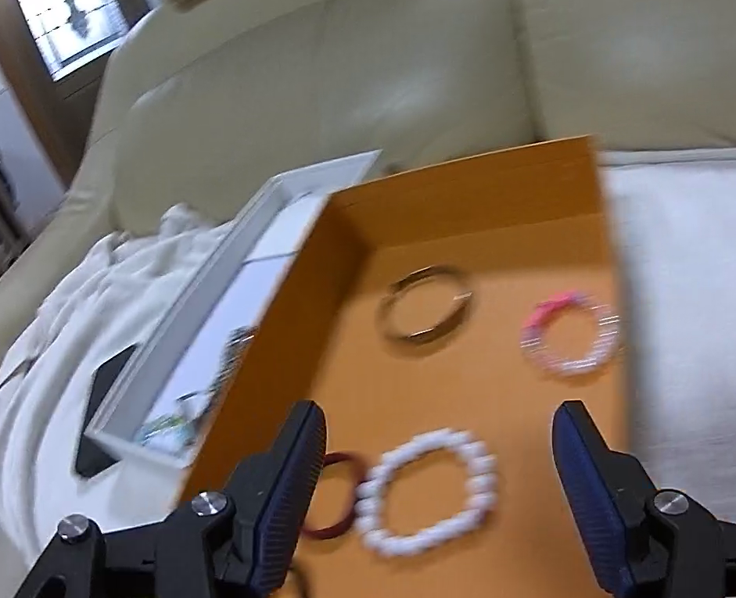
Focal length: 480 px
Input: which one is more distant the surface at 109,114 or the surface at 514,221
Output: The surface at 109,114.
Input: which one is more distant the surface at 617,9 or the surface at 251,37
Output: The surface at 251,37.
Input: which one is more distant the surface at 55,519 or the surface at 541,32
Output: The surface at 541,32.
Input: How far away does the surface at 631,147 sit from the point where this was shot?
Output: Roughly 36.3 centimeters.
